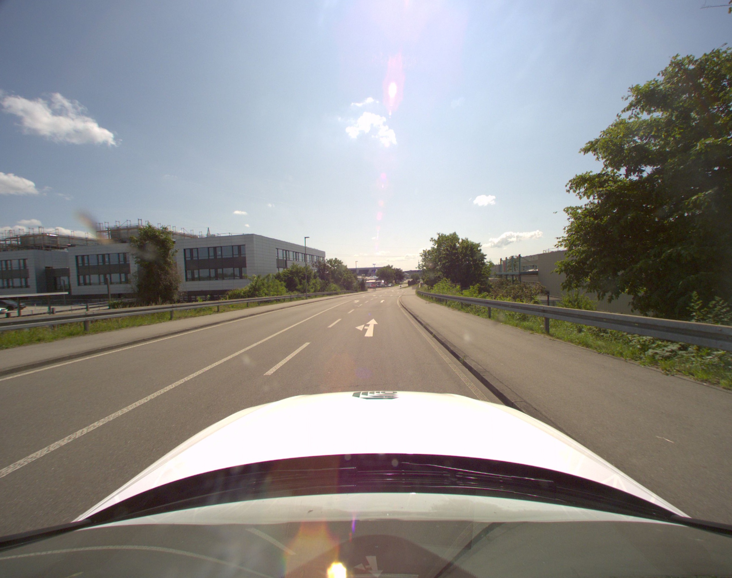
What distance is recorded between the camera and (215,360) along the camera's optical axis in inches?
232

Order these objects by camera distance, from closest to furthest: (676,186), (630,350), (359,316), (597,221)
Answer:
(630,350)
(676,186)
(597,221)
(359,316)

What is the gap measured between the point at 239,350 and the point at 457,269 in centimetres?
2822

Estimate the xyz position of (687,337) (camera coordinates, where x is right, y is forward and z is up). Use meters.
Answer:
(4.48, 3.88, -0.70)

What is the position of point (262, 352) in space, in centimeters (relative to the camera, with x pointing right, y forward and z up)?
(-254, 639, -151)

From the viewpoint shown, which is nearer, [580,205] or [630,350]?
[630,350]

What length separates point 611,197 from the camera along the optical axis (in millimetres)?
6939

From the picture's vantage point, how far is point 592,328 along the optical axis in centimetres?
687

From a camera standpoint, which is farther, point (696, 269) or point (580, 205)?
point (580, 205)

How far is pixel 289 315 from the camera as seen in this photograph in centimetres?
1509

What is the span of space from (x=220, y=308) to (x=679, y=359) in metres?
20.4

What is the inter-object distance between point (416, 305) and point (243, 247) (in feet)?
144

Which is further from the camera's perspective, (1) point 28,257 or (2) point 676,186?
(1) point 28,257

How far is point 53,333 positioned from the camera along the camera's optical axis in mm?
8747

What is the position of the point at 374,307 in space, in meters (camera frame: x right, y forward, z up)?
(0.26, 20.92, -1.49)

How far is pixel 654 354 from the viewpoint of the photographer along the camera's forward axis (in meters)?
4.56

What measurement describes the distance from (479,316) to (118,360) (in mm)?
11361

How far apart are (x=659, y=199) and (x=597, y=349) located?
4793 millimetres

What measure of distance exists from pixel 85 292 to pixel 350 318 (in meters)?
77.7

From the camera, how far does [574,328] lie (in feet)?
24.7

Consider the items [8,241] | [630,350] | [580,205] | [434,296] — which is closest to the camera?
[630,350]

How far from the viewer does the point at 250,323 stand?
480 inches

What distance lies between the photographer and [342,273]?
6348cm
